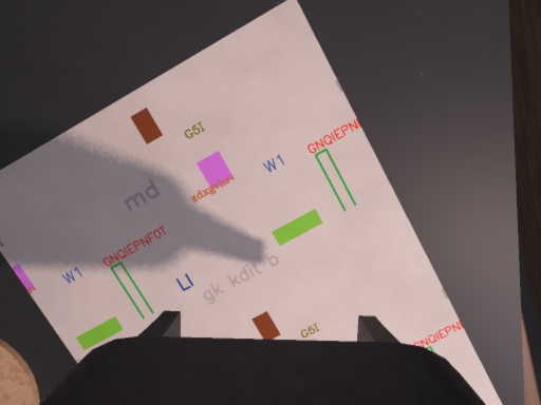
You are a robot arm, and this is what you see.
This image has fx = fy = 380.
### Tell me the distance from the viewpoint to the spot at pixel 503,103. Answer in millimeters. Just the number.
199

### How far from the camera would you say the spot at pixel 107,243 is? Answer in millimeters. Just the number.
212

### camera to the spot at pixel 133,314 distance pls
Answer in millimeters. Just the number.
219

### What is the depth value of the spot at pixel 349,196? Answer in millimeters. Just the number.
207

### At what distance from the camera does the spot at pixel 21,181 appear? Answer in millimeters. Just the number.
207

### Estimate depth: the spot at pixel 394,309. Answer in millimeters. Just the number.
217

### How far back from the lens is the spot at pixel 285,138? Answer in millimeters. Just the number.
202

